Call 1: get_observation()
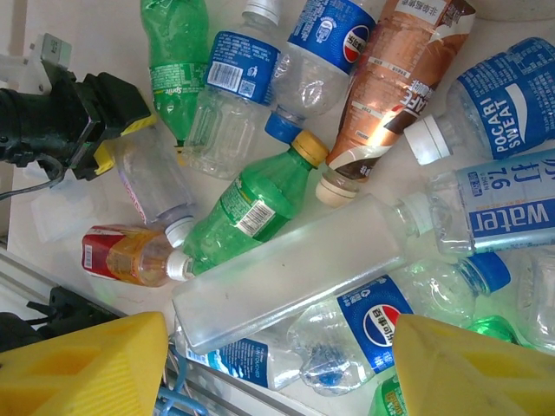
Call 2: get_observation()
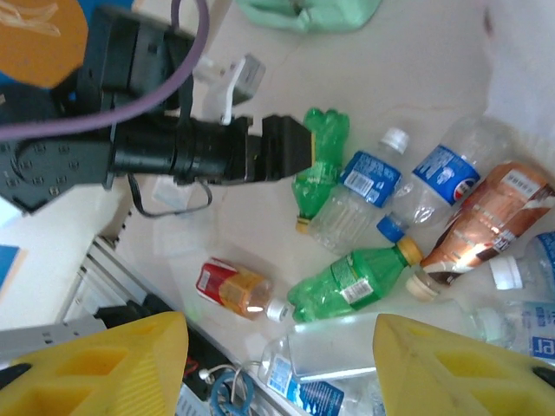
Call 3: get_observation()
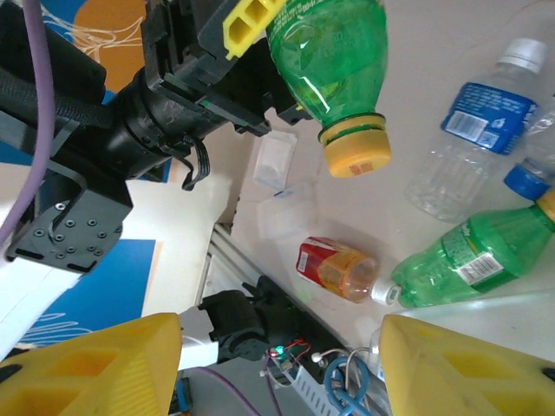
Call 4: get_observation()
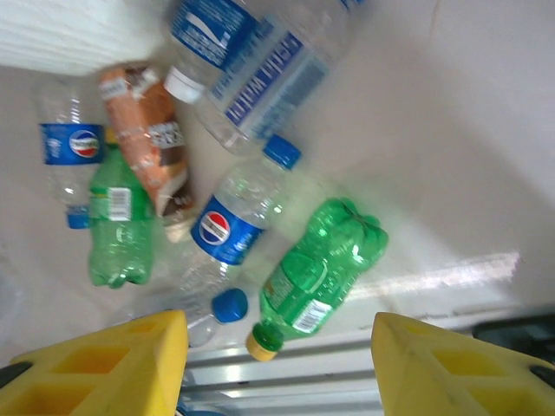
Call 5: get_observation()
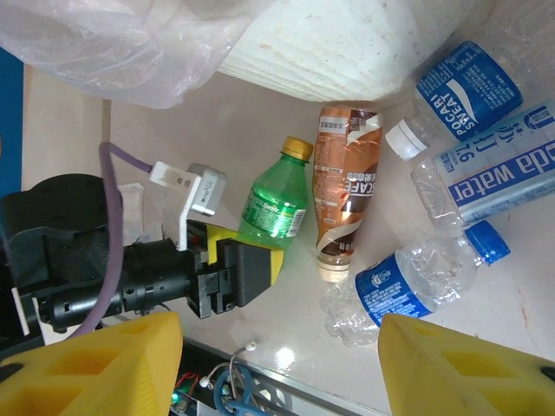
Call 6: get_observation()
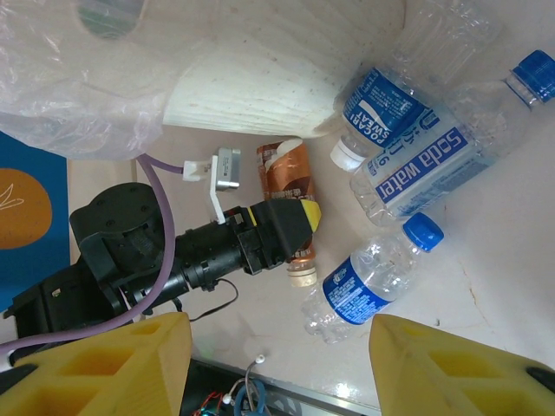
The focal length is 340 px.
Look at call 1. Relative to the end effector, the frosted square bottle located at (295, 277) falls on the right.
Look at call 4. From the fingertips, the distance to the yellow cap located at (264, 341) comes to 21.8 centimeters.
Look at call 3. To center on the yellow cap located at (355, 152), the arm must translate right.
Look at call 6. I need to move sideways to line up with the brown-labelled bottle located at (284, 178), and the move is 0.5 centimeters right.
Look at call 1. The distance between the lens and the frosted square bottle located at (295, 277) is 24.1 centimeters.
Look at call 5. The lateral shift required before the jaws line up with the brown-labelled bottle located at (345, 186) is 5.7 centimeters right.
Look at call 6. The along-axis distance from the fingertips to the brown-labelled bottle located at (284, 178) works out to 26.4 centimeters.
